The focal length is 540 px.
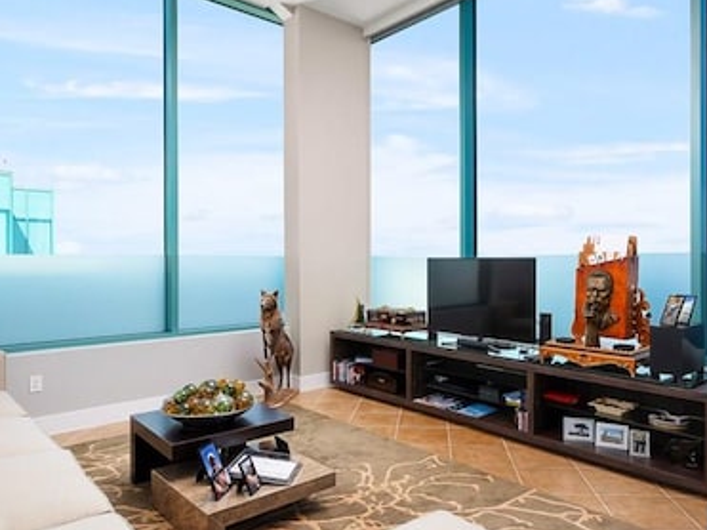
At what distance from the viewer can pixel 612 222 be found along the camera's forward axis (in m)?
3.24

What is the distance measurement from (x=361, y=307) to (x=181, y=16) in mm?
2793

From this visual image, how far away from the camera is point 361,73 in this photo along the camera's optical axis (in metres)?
5.09

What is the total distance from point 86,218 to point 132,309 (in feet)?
2.42

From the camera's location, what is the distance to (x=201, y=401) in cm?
251

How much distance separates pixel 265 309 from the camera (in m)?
4.40

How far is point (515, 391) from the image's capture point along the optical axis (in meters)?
3.53

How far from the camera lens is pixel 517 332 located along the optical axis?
3.40 m

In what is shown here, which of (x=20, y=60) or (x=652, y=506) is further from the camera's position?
(x=20, y=60)

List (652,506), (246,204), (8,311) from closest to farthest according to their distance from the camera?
(652,506)
(8,311)
(246,204)

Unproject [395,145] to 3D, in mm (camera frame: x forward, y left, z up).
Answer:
(4984, -410, 1093)

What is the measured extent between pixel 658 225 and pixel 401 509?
7.12ft

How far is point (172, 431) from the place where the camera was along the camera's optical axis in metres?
2.55

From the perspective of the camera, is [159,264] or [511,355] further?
[159,264]

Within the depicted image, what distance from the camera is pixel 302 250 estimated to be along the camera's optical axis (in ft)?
15.5

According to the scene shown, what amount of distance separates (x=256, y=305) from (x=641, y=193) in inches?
129

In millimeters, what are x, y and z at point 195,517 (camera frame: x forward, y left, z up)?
(2167, 586, -963)

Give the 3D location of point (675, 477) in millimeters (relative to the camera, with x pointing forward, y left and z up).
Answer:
(2449, -1571, -1038)

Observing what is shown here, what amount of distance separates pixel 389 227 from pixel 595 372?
8.54 feet

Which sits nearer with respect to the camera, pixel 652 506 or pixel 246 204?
pixel 652 506

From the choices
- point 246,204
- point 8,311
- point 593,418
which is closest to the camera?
point 593,418

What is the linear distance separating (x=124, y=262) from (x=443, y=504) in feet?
9.92

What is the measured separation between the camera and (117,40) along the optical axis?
4315 mm
